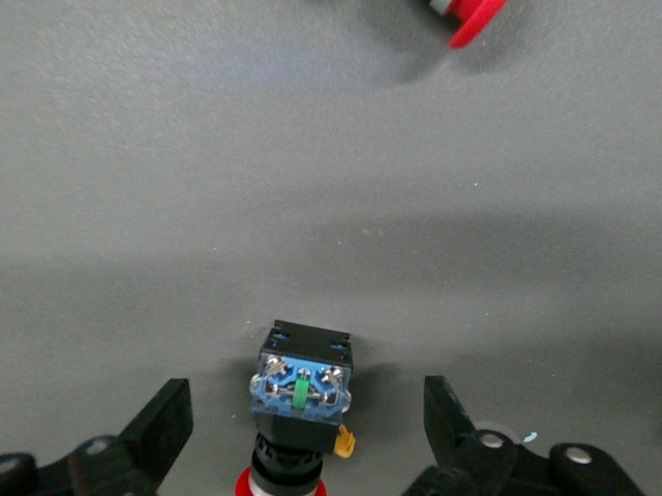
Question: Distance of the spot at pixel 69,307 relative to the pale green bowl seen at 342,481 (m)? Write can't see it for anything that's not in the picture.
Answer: can't see it

Question: The spot at pixel 418,446 is further than the spot at pixel 302,82 by how much (m)?
Answer: I'd say 0.040 m.

Question: Point to a red-capped button, then give the depth in m. Write can't see it for anything that's not in the picture.
Answer: 298,397, 0.146 m

